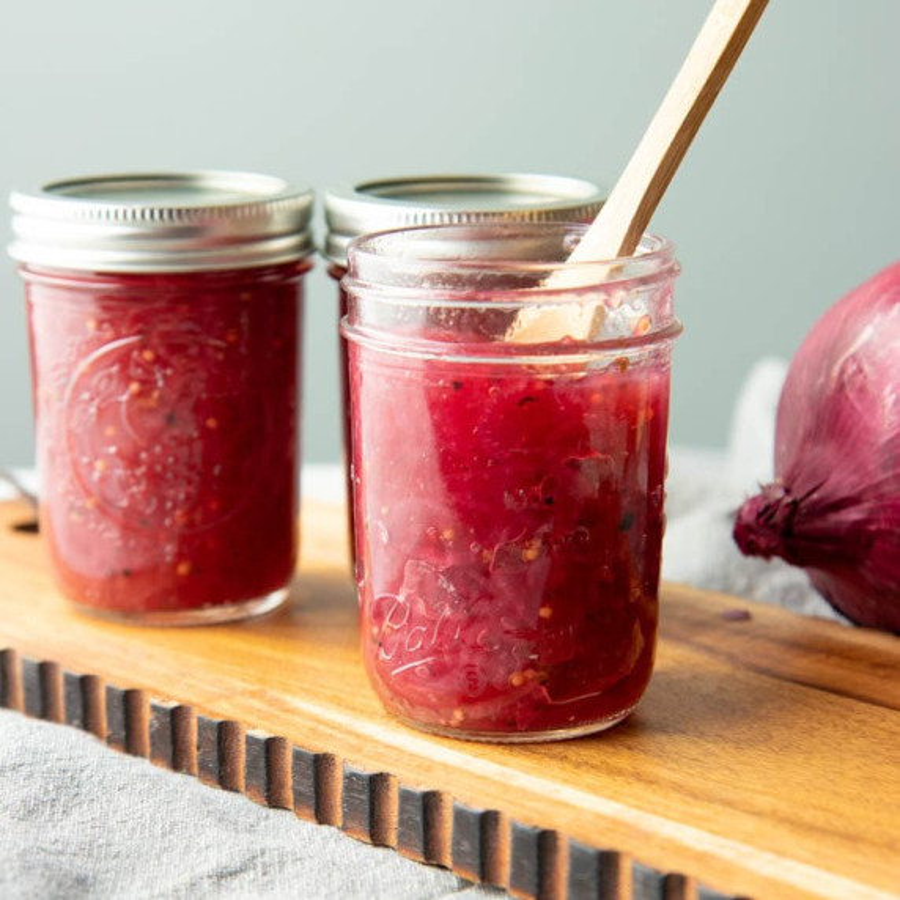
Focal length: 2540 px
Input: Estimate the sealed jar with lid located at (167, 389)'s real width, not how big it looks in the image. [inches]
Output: 2.4
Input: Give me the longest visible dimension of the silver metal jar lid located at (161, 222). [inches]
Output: 2.7
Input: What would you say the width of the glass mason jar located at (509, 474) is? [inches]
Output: 2.5
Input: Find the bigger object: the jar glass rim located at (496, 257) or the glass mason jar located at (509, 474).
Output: glass mason jar
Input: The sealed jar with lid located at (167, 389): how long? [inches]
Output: 4.2
